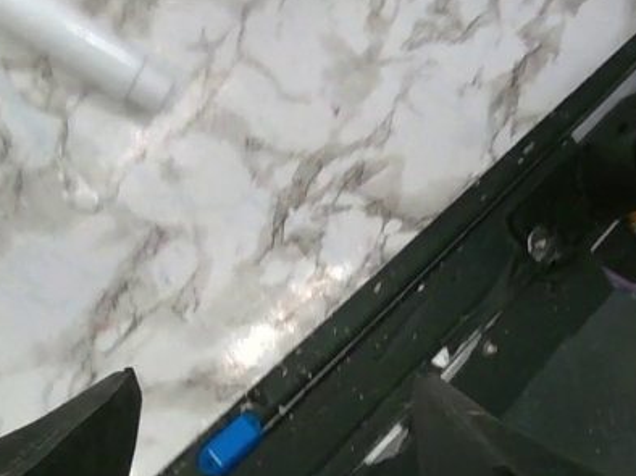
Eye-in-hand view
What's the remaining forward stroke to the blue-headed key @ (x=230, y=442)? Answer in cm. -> 11.3 centimeters.
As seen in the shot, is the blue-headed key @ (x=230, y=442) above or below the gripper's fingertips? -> Below.
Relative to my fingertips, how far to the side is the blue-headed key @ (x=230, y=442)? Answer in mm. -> Left 40 millimeters.
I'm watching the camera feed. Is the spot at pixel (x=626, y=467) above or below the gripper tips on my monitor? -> Below.
